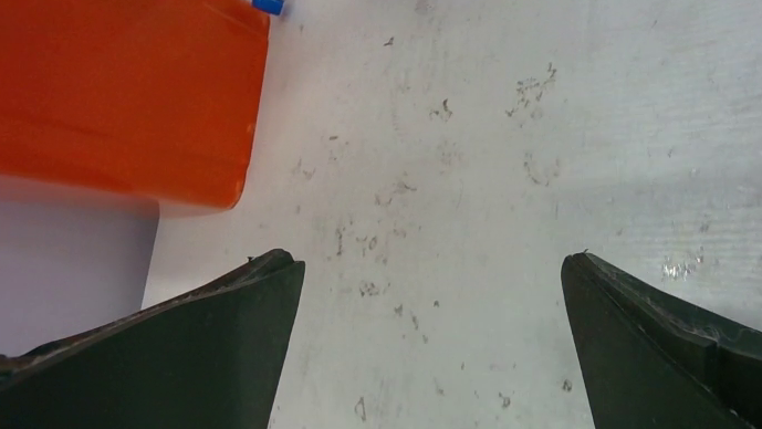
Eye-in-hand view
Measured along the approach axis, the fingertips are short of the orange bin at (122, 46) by 0.29 m.
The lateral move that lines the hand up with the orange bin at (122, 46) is 0.28 m to the left.
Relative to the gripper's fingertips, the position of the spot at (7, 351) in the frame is lower.
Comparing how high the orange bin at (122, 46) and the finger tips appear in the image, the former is higher.
